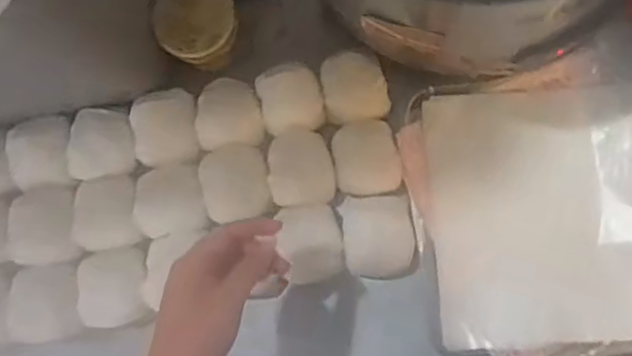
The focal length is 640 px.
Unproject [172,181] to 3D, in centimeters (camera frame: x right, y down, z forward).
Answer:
(-14.7, 0.1, 72.3)

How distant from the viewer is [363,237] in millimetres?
694

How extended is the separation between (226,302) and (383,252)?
0.720 feet

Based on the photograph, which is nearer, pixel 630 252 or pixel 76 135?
pixel 630 252

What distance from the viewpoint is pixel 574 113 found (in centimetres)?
67.4

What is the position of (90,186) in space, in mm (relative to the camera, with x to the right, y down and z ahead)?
(-234, 6, 740)

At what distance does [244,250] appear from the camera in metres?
0.55

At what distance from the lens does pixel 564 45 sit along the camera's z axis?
0.58 metres

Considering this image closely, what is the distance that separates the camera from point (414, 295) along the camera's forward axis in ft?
2.35

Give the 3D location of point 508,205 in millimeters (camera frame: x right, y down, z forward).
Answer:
(213, 31, 693)

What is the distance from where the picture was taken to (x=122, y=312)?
2.364 ft

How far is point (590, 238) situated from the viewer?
65.9cm

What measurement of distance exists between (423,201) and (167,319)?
295 mm

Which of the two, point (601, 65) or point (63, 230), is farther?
point (63, 230)

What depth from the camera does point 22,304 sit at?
75.1 cm

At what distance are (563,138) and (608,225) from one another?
0.10 metres

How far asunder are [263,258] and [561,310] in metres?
0.33

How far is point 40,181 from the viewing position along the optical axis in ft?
2.42

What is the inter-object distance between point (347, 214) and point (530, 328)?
22.5cm

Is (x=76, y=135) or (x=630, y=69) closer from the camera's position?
(x=630, y=69)

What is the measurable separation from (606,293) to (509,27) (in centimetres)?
29.5
